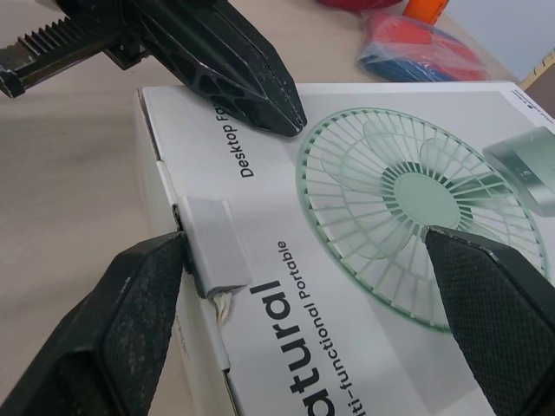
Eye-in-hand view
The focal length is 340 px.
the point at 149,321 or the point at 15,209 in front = point at 149,321
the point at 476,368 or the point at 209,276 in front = point at 476,368
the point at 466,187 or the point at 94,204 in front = point at 466,187
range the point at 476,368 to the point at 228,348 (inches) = 2.4
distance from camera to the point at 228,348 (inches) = 3.5
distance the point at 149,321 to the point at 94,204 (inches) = 5.6
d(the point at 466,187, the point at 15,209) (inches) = 9.0
